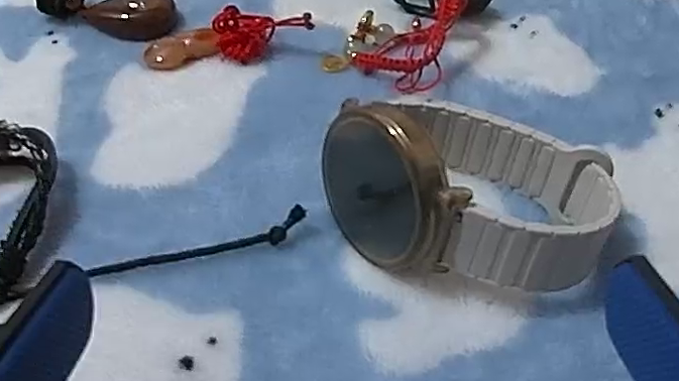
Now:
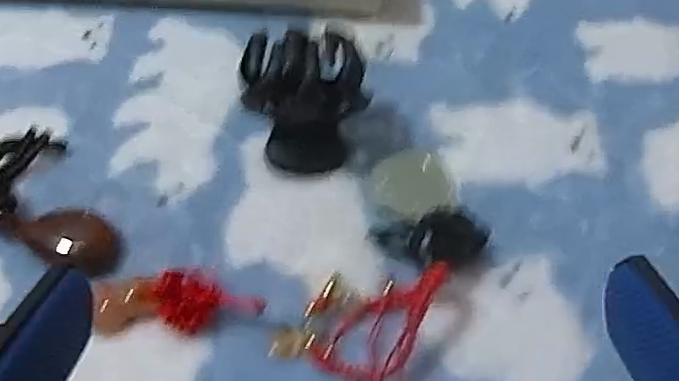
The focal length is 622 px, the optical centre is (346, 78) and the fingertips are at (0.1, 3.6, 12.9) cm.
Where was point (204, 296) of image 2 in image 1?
[258, 22]
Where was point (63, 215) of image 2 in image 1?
out of view
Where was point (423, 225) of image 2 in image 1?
out of view
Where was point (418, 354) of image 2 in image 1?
[448, 65]
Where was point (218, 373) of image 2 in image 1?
[272, 84]
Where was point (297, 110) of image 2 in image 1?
out of view
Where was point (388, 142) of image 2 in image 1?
out of view
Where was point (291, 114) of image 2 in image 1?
out of view
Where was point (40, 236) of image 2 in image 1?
[107, 10]
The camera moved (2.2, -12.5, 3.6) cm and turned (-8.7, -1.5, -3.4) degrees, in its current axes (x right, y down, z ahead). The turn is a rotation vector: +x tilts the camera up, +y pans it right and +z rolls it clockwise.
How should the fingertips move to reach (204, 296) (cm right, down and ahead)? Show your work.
In image 1: (258, 22)
Lens distortion: significant, but it mostly cancels in the depth
Without the rotation = (258, 22) rotated by (8.7, 1.5, 3.4) degrees = (279, -80)
Parallax in y = -80 - 296 = -376 px
Pixels from centre = -80 - 78 = -158 px
Depth = (focal length × move down - pixels from centre × move ahead) / parallax = (622 × (-12.5) - (-158) × 3.6) / (-376) = (-7775 - (-568.8)) / (-376) = -7206.2 / (-376) = 19.2 cm
Right of the camera ≈ -4.7 cm
Down from the camera ≈ 7.2 cm
Offset = (right, down, depth) - fingertips = (-4.7, 7.2, 19.2) - (0.1, 3.6, 12.9) = (-4.8, 3.6, 6.3) cm
Between the fingers? no
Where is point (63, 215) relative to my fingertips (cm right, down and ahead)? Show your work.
In image 1: out of view, so can't triangulate
Estimated depth ≈ 20.3 cm
Right of the camera ≈ -10.2 cm
Down from the camera ≈ 4.9 cm
Offset = (right, down, depth) - fingertips = (-10.2, 4.9, 20.3) - (0.1, 3.6, 12.9) = (-10.3, 1.3, 7.4) cm
Between the fingers? no
